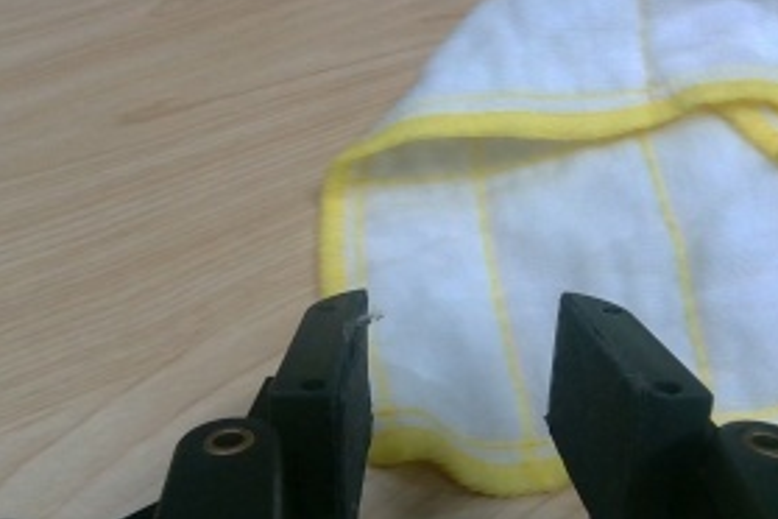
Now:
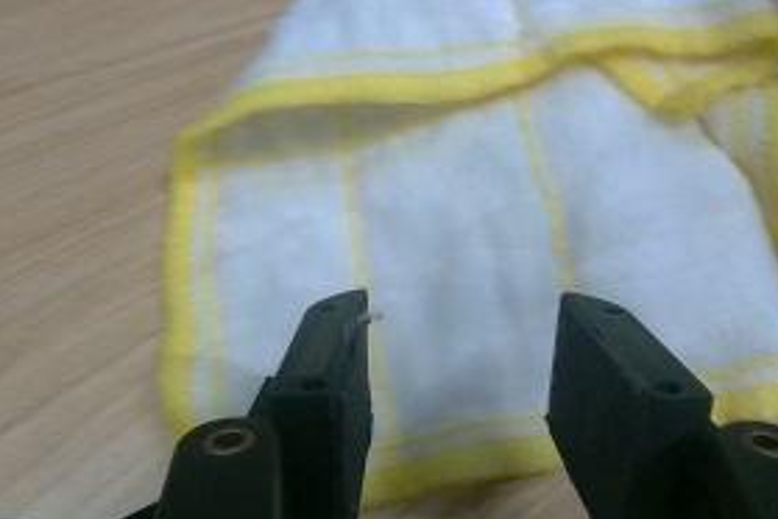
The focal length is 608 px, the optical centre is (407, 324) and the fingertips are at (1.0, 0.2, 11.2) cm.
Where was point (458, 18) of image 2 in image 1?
[594, 65]
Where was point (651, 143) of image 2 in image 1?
[770, 187]
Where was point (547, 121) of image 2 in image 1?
[673, 162]
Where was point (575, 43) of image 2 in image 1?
[701, 93]
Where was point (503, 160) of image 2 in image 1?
[630, 195]
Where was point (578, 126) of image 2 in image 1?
[702, 168]
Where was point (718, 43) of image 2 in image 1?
out of view
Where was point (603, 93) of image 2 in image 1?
[726, 139]
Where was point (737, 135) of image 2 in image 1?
out of view
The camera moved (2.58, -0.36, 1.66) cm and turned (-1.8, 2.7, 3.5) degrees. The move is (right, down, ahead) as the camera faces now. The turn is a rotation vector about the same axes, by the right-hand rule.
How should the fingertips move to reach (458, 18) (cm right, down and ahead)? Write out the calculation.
In image 1: (594, 65)
Lens distortion: small
Without the rotation = (594, 65) rotated by (1.8, -2.7, -3.5) degrees = (549, 35)
Parallax in x = 549 − 458 = 91 px
Pixels from centre = 549 − 407 = 142 px
Depth = (focal length × move right − pixels from centre × move ahead) / parallax = (608 × 2.58 − 142 × 1.66) / 91 = (1568.64 − 235.72) / 91 = 1332.92 / 91 = 14.6 cm
Right of the camera = (x − centre x) × depth / focal length = (458 − 407) × 14.6 / 608 = 1.2 cm
Down from the camera = (y − centre y) × depth / focal length = (18 − 324) × 14.6 / 608 = -7.3 cm
From the fingertips = (right, down, depth) − fingertips = (1.2, -7.3, 14.6) − (1.0, 0.2, 11.2) = (0.2, -7.5, 3.4) cm
Is that point where the fingertips would close? no
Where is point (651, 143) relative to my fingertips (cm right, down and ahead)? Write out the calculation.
In image 1: (770, 187)
Lens distortion: small
Without the rotation = (770, 187) rotated by (1.8, -2.7, -3.5) degrees = (726, 150)
Parallax in x = 726 − 651 = 75 px
Pixels from centre = 726 − 407 = 319 px
Depth = (focal length × move right − pixels from centre × move ahead) / parallax = (608 × 2.58 − 319 × 1.66) / 75 = (1568.64 − 529.54) / 75 = 1039.1 / 75 = 13.9 cm
Right of the camera = (x − centre x) × depth / focal length = (651 − 407) × 13.9 / 608 = 5.6 cm
Down from the camera = (y − centre y) × depth / focal length = (143 − 324) × 13.9 / 608 = -4.1 cm
From the fingertips = (right, down, depth) − fingertips = (5.6, -4.1, 13.9) − (1.0, 0.2, 11.2) = (4.6, -4.3, 2.7) cm
Is that point where the fingertips would close? no
